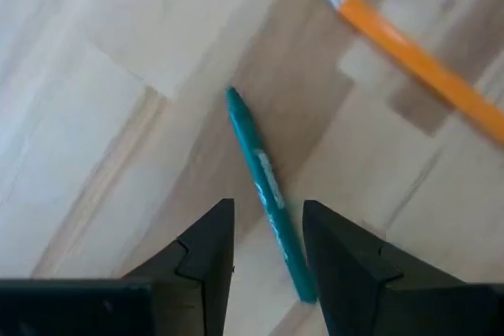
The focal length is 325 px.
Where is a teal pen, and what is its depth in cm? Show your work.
Position in the image: (266, 190)
Edge pixels: (230, 87), (310, 303)
Size in the image = sqrt((310 - 230)^2 + (303 - 87)^2) = 230 px
True size: about 9.0 cm
Depth = focal length * true size / size in the image = 325 * 9.0 / 230 = 12.7 cm
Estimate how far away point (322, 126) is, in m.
0.123
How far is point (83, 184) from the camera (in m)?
0.138
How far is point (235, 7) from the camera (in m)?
0.123
